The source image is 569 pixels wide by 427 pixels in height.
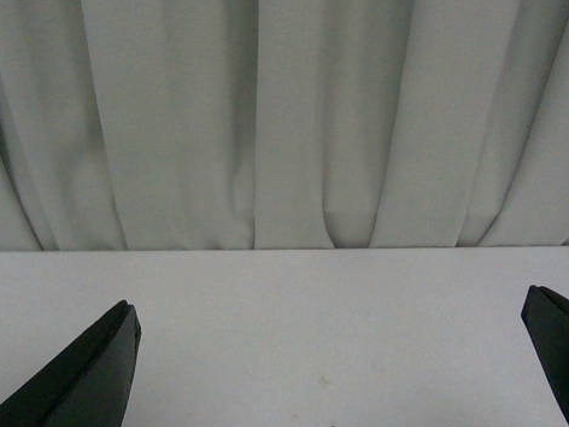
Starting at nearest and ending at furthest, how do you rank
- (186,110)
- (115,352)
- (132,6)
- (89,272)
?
(115,352) → (132,6) → (186,110) → (89,272)

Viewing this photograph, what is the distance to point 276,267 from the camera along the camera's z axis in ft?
1.711

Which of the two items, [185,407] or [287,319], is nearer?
[185,407]

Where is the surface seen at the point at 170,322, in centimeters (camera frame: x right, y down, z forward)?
(-10.7, 10.2, 45.2)

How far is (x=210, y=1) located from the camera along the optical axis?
14.57 inches

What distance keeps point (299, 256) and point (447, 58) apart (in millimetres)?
256

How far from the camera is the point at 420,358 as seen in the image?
0.421 metres

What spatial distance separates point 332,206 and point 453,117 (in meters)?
0.150

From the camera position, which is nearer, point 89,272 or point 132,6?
point 132,6

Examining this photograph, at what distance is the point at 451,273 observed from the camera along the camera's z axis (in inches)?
20.33

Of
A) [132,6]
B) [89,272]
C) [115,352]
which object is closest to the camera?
[115,352]

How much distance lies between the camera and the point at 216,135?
0.443m

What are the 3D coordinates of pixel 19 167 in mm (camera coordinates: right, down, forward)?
(-264, -46, 469)

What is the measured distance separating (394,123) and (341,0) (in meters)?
0.118

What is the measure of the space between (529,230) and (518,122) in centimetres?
13.8

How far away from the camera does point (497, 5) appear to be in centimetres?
37.0

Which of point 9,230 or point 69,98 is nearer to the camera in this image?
point 69,98

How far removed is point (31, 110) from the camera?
41.6 cm

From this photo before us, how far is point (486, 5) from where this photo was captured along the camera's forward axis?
37.0cm

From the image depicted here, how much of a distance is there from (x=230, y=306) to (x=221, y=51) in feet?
0.782

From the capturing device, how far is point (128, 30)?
37.1 cm

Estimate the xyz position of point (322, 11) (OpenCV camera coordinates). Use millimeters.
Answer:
(29, -158, 369)

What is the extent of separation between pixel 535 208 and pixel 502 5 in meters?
0.231
